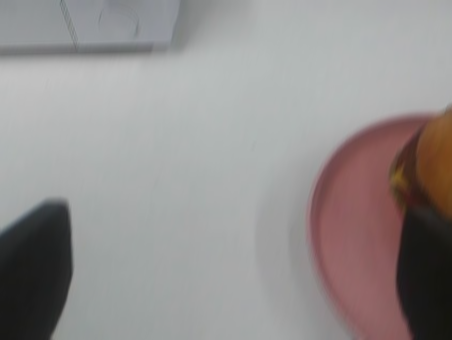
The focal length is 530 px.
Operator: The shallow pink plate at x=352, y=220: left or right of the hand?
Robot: I'd say right.
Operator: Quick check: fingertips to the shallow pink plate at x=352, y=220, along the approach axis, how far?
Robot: About 0.230m.
